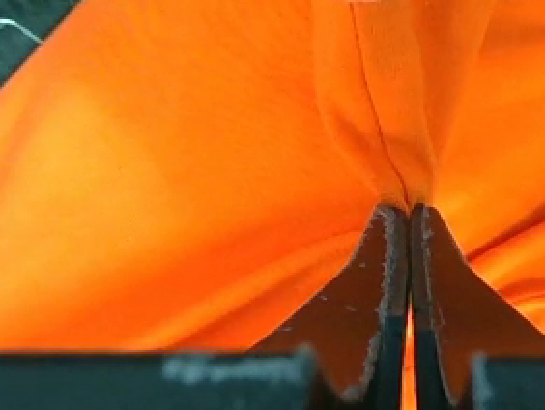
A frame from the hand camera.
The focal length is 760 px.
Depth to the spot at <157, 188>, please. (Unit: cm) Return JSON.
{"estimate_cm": 19.2}
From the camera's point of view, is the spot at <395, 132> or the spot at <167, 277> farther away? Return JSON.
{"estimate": "spot at <167, 277>"}
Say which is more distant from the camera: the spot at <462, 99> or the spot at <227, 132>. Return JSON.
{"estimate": "spot at <227, 132>"}
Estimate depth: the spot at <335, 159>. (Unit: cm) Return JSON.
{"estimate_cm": 17.9}
